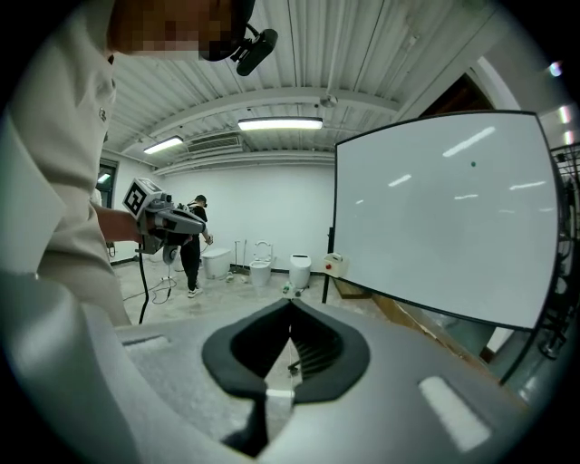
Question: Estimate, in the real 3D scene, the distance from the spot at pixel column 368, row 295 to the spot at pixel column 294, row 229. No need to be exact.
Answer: About 194 cm apart.

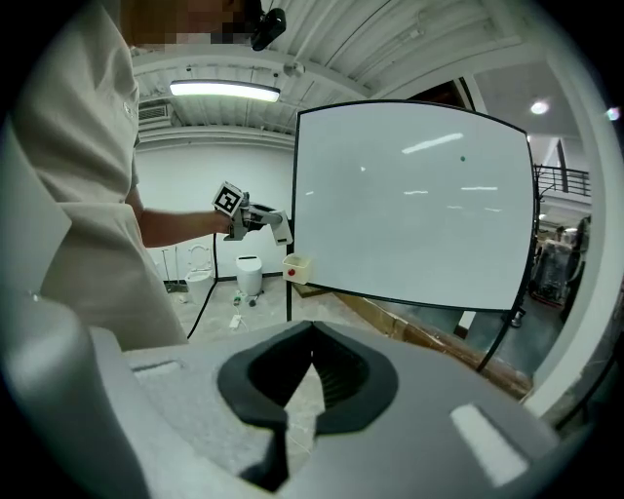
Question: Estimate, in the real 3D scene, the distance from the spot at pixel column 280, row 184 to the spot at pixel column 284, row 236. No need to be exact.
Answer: About 261 cm apart.

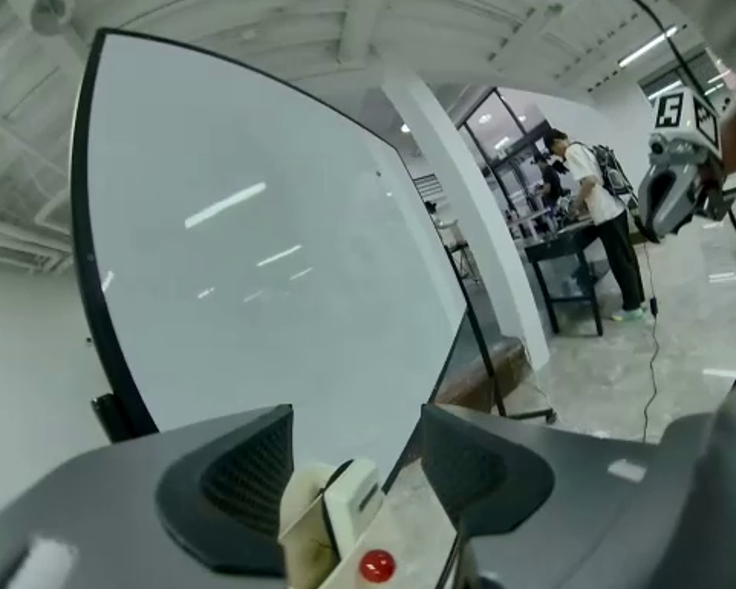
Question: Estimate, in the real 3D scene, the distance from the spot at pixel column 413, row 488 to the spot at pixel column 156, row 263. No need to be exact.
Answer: About 151 cm apart.

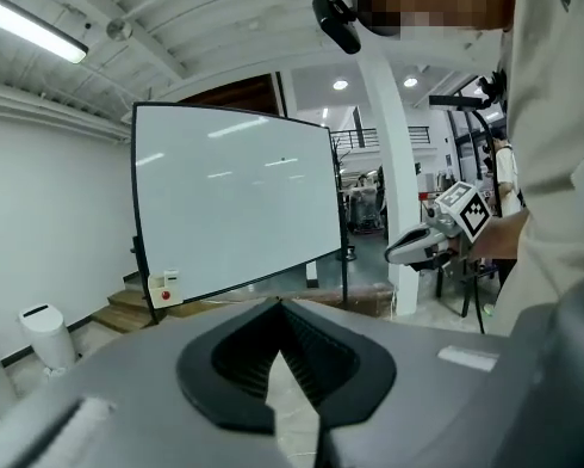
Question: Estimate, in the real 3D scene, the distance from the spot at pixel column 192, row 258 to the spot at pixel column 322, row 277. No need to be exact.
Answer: About 165 cm apart.

